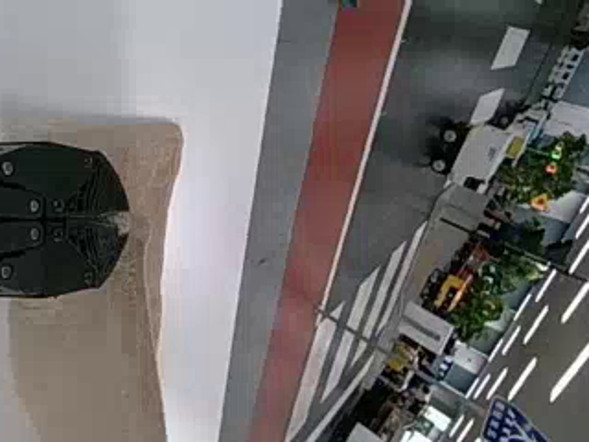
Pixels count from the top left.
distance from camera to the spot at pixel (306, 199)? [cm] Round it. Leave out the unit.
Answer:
259
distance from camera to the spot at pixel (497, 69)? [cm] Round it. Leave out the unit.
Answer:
616
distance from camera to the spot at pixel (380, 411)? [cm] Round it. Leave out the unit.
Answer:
961
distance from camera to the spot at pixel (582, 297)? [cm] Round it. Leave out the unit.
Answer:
761
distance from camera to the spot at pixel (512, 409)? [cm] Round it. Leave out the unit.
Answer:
314
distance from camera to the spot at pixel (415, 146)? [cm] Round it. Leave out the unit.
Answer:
422
